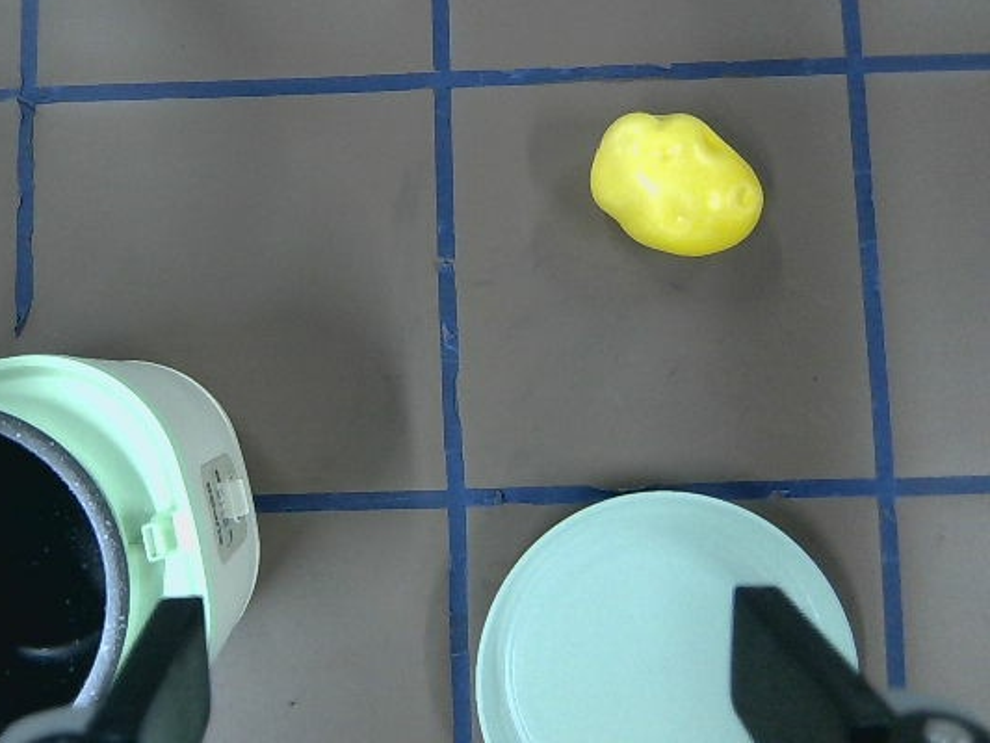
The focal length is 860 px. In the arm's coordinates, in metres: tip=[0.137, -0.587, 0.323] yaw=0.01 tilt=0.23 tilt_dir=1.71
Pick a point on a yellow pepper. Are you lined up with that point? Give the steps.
Yellow pepper: at (682, 194)
Where the gripper would land: (443, 475)
Offset right in the image ≈ 0.127 m
Offset up in the image ≈ 0.146 m
Image right, in the arm's axes = (cos(yaw), sin(yaw)) = (cos(0.01), sin(0.01)) = (1.000, 0.010)
Image up, in the arm's axes = (-sin(yaw), cos(yaw)) = (-0.010, 1.000)
Move = offset right × image right + offset up × image up = 0.127 × (1.000, 0.010) + 0.146 × (-0.010, 1.000) = (0.126, 0.147) m
New position = tip + move = (0.137, -0.587) + (0.126, 0.147) = (0.263, -0.440) m
Distance to move = √(0.126² + 0.147²) = 0.194 m
Lined up (within 0.02 m)? 0.194 ≥ 0.02, so no
